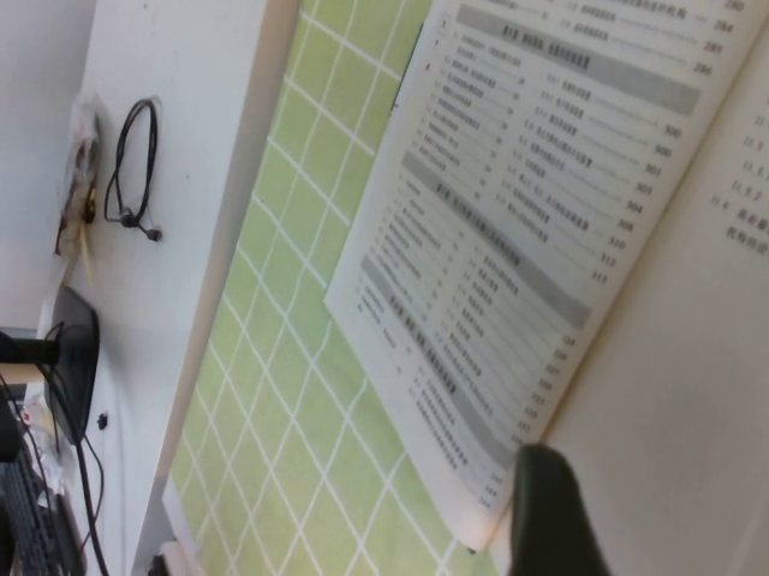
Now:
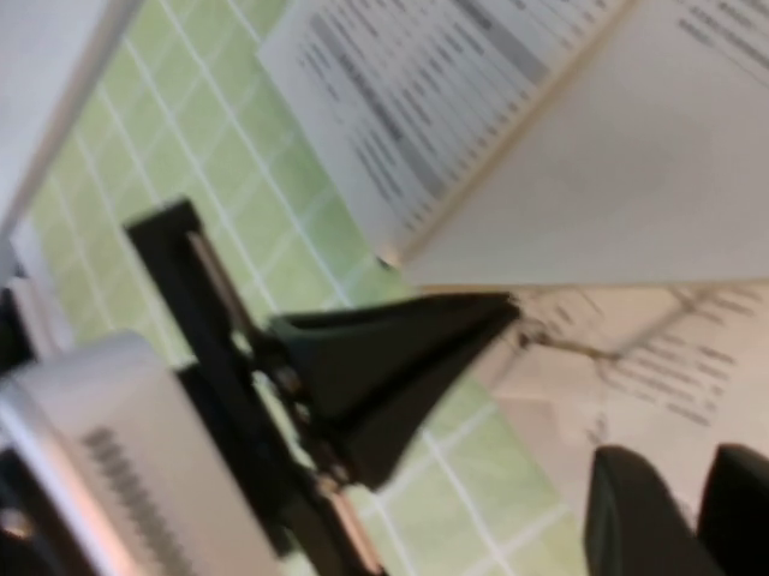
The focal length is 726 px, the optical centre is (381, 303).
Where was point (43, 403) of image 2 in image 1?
out of view
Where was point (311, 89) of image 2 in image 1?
[371, 336]
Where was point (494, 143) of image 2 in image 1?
[550, 398]
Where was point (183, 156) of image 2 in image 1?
[279, 408]
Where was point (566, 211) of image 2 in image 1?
[654, 481]
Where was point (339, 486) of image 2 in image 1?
out of view
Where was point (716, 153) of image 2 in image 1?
out of view
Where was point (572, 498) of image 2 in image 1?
out of view
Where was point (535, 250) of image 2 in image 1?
[628, 531]
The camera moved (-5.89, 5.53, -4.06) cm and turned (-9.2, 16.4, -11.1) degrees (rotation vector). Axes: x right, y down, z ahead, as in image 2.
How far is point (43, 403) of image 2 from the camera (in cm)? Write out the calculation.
In image 1: out of view, so can't triangulate
Depth by eye ≈ 11.4 cm
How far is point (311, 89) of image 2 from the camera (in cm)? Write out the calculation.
In image 1: (371, 336)
Lens distortion: small
With the camera's turn undone = (371, 336) rotated by (9.2, -16.4, 11.1) degrees = (162, 194)
Shift in x = 162 − 311 = -149 px
Pixels from centre = 162 − 381 = -219 px
Depth = (focal length × move right − pixels from centre × move ahead) / shift = (726 × (-5.89) − (-219) × (-4.06)) / (-149) = (-4276.14 − 889.14) / (-149) = -5165.28 / (-149) = 34.7 cm
